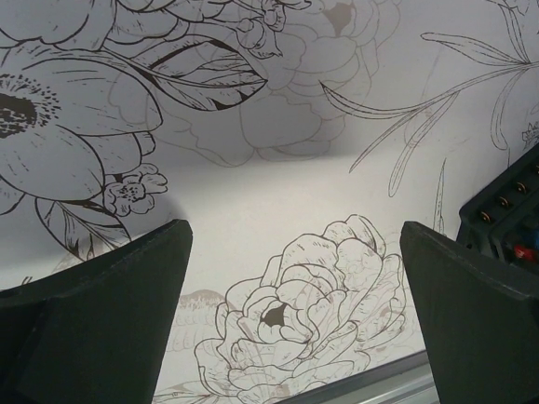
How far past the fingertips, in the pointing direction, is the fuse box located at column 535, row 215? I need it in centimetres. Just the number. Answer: 4.3
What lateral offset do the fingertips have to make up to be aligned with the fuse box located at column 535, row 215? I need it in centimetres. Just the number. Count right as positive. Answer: 15.0
